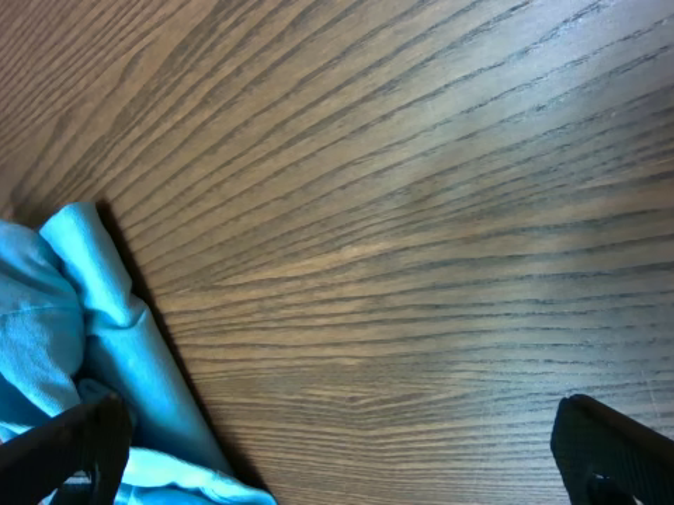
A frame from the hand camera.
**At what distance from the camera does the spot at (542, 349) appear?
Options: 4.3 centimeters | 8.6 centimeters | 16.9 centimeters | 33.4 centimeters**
16.9 centimeters

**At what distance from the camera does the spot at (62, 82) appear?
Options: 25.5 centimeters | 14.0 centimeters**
25.5 centimeters

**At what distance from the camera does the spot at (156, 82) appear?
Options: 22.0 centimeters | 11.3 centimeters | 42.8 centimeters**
22.0 centimeters

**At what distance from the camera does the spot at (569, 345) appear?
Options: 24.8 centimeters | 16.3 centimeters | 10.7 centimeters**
16.3 centimeters

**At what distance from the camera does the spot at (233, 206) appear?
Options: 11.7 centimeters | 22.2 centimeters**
22.2 centimeters

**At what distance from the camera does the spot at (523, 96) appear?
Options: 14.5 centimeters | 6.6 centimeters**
14.5 centimeters

